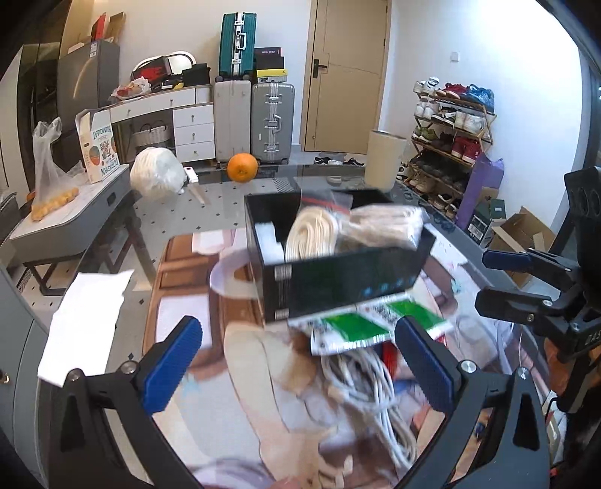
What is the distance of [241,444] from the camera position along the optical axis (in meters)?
0.12

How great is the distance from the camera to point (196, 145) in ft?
5.40

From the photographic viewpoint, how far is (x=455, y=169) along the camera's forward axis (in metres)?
1.39

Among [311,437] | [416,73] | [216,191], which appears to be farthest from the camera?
[416,73]

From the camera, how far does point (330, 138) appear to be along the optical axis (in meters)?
2.37

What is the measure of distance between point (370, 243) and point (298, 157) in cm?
216.7

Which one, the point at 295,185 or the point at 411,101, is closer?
the point at 295,185

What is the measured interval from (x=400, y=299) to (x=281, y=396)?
15.7 cm

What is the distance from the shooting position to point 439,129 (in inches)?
57.59

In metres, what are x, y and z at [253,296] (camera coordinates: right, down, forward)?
(-0.047, 0.047, 0.230)

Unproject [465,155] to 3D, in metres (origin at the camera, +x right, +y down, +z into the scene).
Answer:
(1.119, -0.635, 1.166)

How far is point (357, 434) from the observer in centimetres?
12.7

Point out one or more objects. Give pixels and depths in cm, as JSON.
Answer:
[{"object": "black box", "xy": [338, 278], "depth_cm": 19.2}, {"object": "white foam block", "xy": [268, 242], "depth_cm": 24.8}]

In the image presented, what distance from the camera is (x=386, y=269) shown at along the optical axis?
20.8cm

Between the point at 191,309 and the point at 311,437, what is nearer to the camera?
the point at 311,437

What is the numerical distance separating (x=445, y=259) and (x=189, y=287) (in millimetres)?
352

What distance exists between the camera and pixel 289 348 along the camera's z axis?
0.19 meters

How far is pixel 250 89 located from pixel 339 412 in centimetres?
196.6
